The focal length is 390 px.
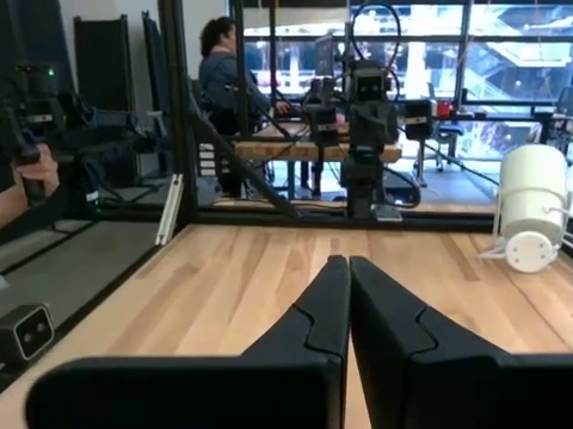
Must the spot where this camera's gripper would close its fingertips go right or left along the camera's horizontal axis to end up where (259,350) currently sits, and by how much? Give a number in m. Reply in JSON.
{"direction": "left", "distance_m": 0.023}

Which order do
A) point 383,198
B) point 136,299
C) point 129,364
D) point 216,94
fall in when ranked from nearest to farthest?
point 129,364, point 136,299, point 383,198, point 216,94

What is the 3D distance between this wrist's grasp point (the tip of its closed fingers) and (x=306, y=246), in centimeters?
60.9

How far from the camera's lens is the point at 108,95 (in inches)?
131.01

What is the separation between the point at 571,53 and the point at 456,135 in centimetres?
136.7

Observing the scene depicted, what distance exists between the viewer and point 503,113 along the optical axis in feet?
12.733

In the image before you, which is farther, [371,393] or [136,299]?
[136,299]

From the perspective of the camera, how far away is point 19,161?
2.123ft

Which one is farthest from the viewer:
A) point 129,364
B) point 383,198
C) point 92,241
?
point 92,241

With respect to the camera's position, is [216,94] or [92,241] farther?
[92,241]

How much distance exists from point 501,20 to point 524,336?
4.393 meters

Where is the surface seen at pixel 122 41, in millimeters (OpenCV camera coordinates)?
(-1307, -1390, 3205)

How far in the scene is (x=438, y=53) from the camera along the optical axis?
13.097 feet

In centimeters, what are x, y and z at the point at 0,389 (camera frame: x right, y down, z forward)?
(-27.5, 16.9, 39.7)

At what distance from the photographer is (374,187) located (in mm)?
762

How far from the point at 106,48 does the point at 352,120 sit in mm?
3309

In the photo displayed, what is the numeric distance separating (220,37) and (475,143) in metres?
2.834

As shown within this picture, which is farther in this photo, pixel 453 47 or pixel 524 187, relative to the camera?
pixel 453 47

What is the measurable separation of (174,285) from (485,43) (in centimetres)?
438.0

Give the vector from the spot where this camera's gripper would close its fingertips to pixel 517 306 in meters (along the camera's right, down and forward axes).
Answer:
(0.292, 0.107, 0.391)

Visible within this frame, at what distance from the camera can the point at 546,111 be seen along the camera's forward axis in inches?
147.49

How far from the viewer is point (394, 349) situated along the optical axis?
0.202 ft

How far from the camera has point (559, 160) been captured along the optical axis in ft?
2.024

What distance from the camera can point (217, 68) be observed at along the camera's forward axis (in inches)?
98.53

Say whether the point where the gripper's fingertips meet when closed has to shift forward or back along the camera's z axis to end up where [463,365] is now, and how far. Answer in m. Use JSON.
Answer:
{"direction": "back", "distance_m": 0.068}

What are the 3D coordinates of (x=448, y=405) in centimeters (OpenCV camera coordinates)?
(1.9, 2.2, 4.3)

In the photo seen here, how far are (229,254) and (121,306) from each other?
0.668 feet
